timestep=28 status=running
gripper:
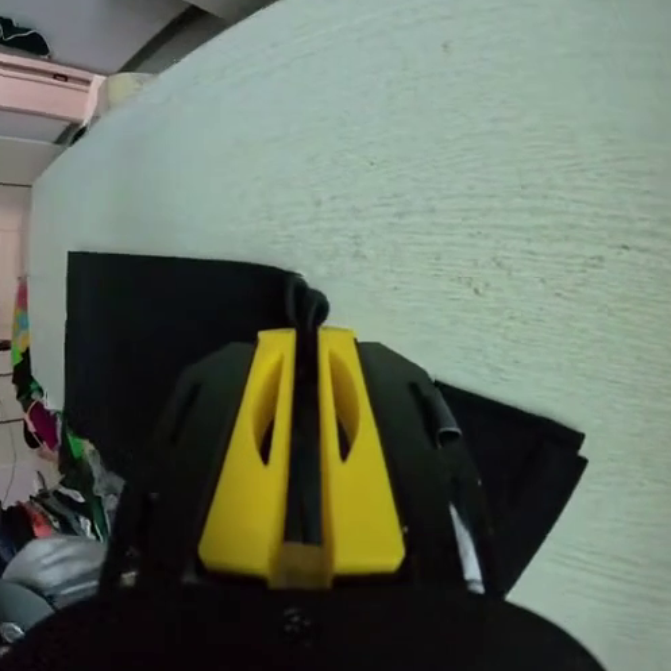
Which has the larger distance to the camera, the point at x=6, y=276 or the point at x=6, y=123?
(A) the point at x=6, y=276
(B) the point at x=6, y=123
A
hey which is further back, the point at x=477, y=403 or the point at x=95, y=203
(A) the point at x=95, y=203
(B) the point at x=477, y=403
A
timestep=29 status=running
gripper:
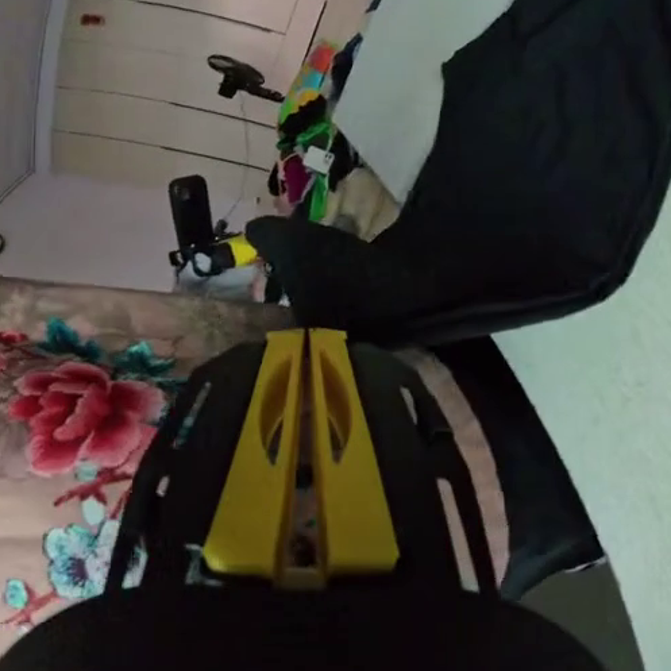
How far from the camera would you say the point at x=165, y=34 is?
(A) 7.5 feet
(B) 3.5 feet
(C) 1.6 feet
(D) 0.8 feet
A
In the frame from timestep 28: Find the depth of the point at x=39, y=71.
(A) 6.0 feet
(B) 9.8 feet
A
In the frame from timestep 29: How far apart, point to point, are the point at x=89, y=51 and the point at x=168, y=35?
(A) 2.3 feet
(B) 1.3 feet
A
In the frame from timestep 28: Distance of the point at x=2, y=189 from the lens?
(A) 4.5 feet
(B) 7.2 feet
B
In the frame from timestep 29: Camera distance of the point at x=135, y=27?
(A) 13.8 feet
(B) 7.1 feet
B
